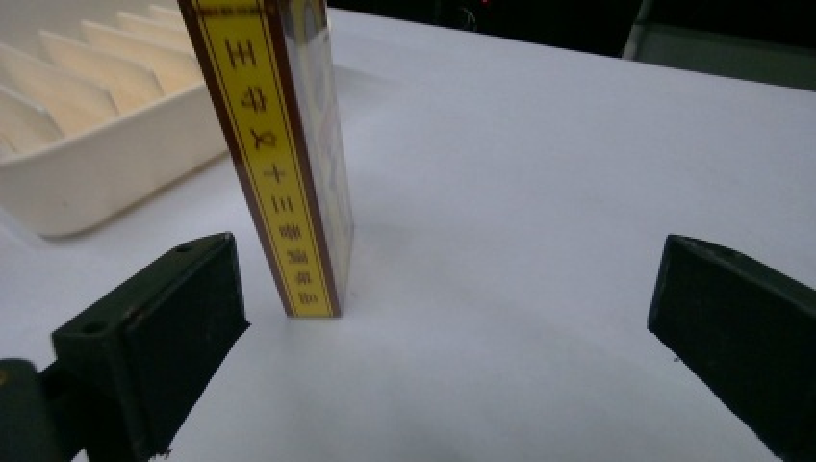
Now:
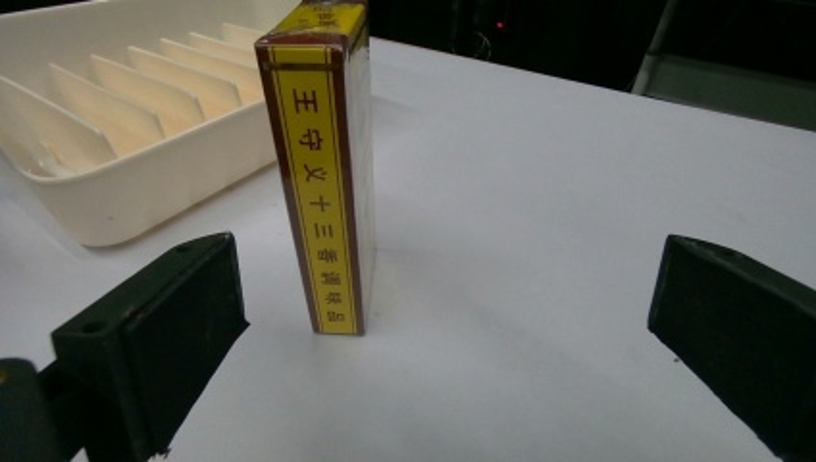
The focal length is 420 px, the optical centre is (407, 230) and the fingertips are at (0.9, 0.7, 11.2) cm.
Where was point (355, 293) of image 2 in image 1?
[325, 272]
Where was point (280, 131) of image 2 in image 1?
[217, 90]
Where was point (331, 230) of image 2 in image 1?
[291, 203]
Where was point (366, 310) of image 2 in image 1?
[341, 291]
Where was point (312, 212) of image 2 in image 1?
[267, 184]
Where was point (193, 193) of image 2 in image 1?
[157, 175]
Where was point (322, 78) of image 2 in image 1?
[256, 26]
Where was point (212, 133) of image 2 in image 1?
[173, 110]
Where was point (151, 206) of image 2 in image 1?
[110, 190]
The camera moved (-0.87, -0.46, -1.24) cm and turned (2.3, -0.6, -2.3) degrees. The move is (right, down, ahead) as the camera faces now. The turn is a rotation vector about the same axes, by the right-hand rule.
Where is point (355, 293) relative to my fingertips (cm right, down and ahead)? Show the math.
Same point in image 1: (325, 272)
Lens distortion: small
Corrected for the turn = (325, 272) rotated by (-2.3, 0.6, 2.3) degrees = (327, 286)
Shift in x = 327 - 355 = -28 px
Pixels from centre = 327 - 407 = -80 px
Depth = (focal length * move right - pixels from centre * move ahead) / shift = (420 * (-0.87) - (-80) * (-1.24)) / (-28) = (-365.4 - 99.2) / (-28) = -464.6 / (-28) = 16.6 cm
Right of the camera = (x - centre x) * depth / focal length = (355 - 407) * 16.6 / 420 = -2.1 cm
Down from the camera = (y - centre y) * depth / focal length = (293 - 230) * 16.6 / 420 = 2.5 cm
Offset = (right, down, depth) - fingertips = (-2.1, 2.5, 16.6) - (0.9, 0.7, 11.2) = (-3.0, 1.8, 5.4) cm
Between the fingers? no
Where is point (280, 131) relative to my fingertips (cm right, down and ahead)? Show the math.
Same point in image 1: (217, 90)
Lens distortion: small
Corrected for the turn = (217, 90) rotated by (-2.3, 0.6, 2.3) degrees = (230, 102)
Shift in x = 230 - 280 = -50 px
Pixels from centre = 230 - 407 = -177 px
Depth = (focal length * move right - pixels from centre * move ahead) / shift = (420 * (-0.87) - (-177) * (-1.24)) / (-50) = (-365.4 - 219.48) / (-50) = -584.88 / (-50) = 11.7 cm
Right of the camera = (x - centre x) * depth / focal length = (280 - 407) * 11.7 / 420 = -3.5 cm
Down from the camera = (y - centre y) * depth / focal length = (131 - 230) * 11.7 / 420 = -2.8 cm
Offset = (right, down, depth) - fingertips = (-3.5, -2.8, 11.7) - (0.9, 0.7, 11.2) = (-4.4, -3.5, 0.5) cm
Between the fingers? no
